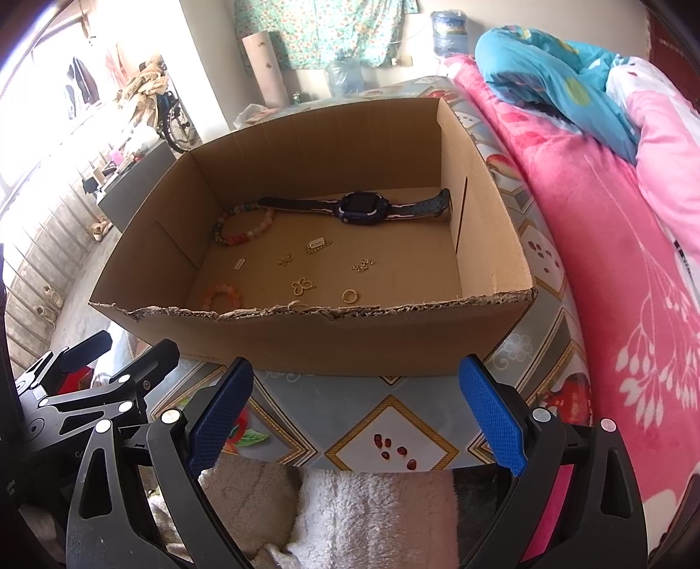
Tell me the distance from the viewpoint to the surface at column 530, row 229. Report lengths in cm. Approximately 21.9 centimetres.
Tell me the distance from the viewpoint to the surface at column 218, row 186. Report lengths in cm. Approximately 30.2 centimetres.
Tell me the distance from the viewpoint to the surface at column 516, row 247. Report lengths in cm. Approximately 9.6 centimetres.
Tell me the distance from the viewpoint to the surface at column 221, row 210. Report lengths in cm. Approximately 33.1 centimetres.
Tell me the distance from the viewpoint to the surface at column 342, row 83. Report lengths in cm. Approximately 152.4 centimetres.
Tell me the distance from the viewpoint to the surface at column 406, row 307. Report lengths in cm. Approximately 9.7 centimetres.
